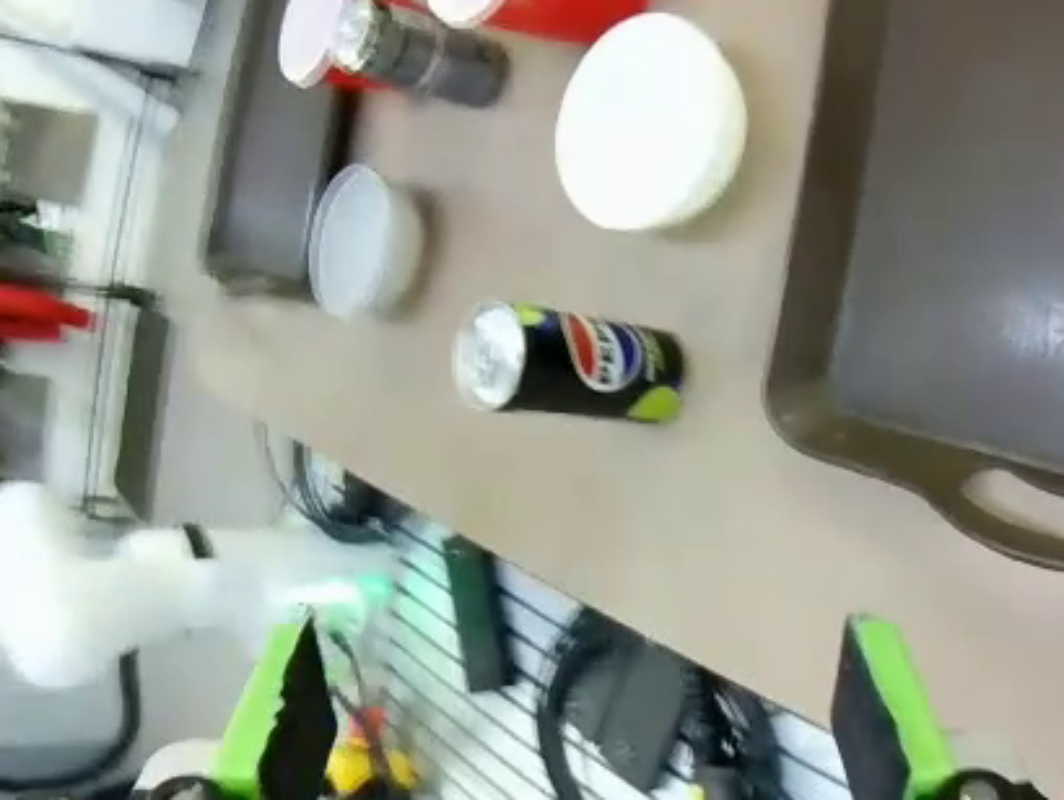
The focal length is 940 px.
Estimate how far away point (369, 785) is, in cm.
87.0
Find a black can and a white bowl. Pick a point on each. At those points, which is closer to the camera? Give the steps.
Black can: pixel (541, 359), depth ≈ 42.8 cm
White bowl: pixel (367, 224), depth ≈ 69.0 cm
Compare the depths: 42.8 < 69.0
Closer: black can
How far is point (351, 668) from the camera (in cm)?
93.4
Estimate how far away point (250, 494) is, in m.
2.96
